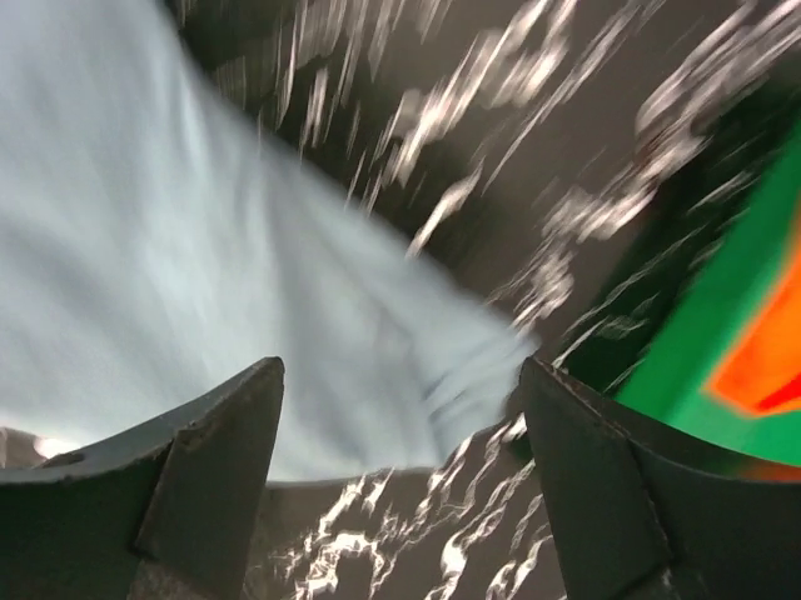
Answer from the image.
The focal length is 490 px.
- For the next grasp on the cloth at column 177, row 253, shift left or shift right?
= left
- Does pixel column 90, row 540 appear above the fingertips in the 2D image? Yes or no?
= No
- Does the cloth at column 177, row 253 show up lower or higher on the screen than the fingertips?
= Higher
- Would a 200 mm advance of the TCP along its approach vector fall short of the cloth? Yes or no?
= No
